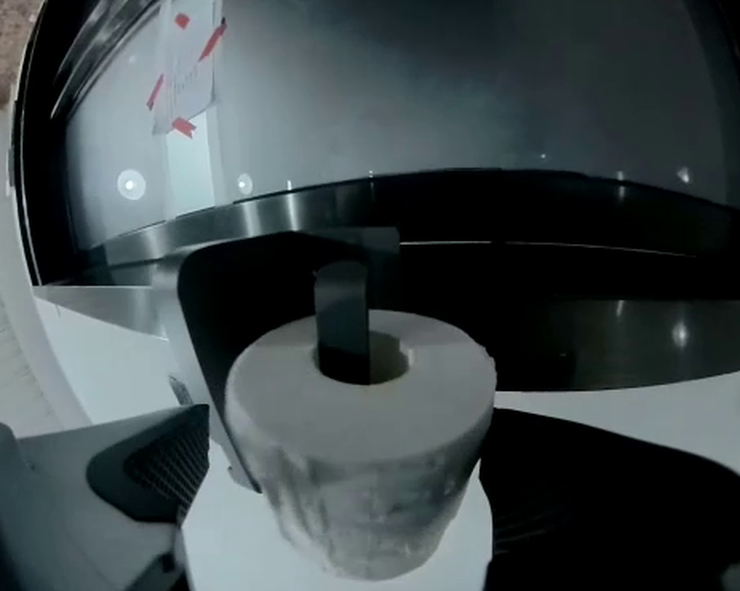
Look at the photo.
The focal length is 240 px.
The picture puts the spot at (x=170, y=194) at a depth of 447 mm.
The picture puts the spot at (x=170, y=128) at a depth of 388 mm.
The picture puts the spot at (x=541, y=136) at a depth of 270 mm.
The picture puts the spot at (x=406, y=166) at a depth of 330 mm.
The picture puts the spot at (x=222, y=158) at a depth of 387 mm.
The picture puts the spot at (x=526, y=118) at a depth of 266 mm.
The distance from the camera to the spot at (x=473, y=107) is 279 mm.
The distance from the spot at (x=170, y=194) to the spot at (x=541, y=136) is 749 mm.
